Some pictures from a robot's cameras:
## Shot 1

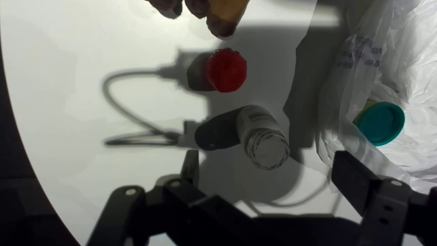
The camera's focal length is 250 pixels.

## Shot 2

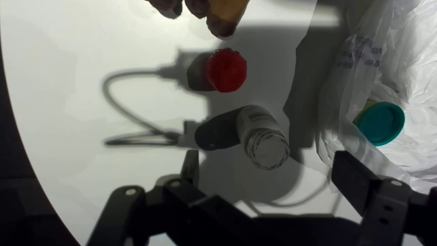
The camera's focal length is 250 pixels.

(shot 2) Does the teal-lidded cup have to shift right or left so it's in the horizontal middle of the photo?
Left
